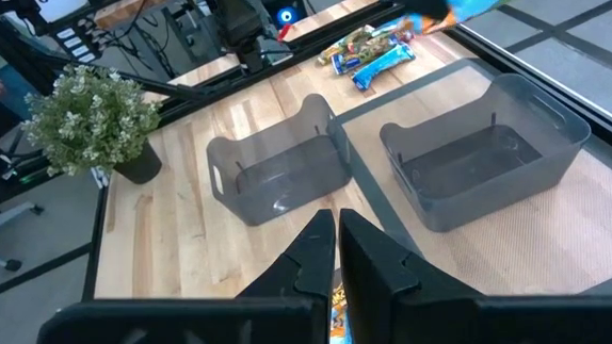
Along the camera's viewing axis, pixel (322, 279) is 6.5 centimetres out.
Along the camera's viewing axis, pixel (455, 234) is 41.2 centimetres out.
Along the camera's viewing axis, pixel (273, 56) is 75.2 centimetres out.
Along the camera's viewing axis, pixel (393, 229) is 44.1 centimetres out.
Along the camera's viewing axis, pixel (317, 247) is 7.8 centimetres out.
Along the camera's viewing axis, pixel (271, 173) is 56.8 centimetres out.
